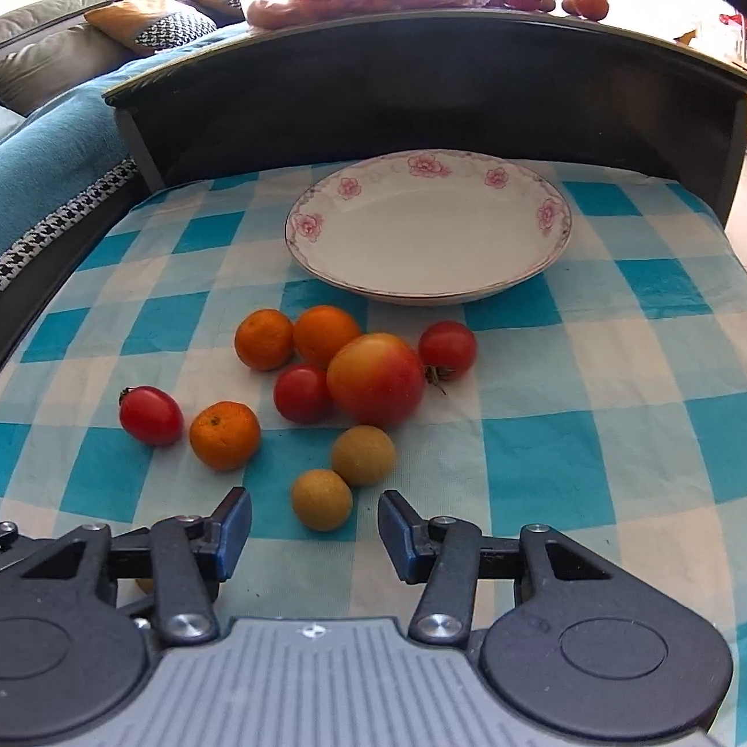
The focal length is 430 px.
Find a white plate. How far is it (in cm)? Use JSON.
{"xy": [430, 173], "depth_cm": 28.9}
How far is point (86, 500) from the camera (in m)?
0.207
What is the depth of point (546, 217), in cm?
22.3
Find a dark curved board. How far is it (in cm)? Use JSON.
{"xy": [424, 87], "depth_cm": 27.8}
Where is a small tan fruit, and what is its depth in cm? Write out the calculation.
Pixel: (322, 499)
Edges: (302, 474), (340, 526)
Span in the image = sqrt((340 - 302)^2 + (526 - 474)^2) = 64 px
Physical span ≈ 2.6 cm
Distance from the camera = focal length * physical span / span in the image = 430 * 2.6 / 64 = 17.5 cm
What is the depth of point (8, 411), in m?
0.263
